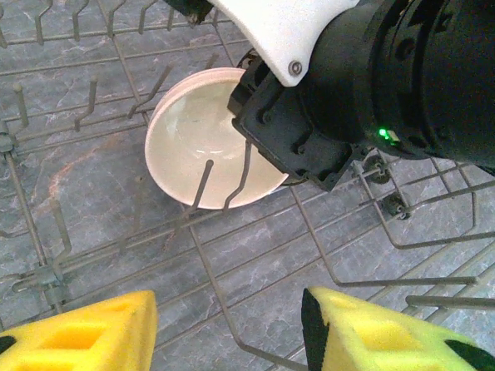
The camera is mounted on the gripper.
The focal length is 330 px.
If the gripper picked up the dish rack at 403,232, would it bring it closer to the camera or farther from the camera to place it at the bowl at 190,131?
Closer
Is the dish rack at 403,232 on the right-hand or left-hand side of the bowl at 190,131 in this picture?
Right
Tell me whether the dish rack at 403,232 needs to go down or up in the image to reach the bowl at 190,131.
Up
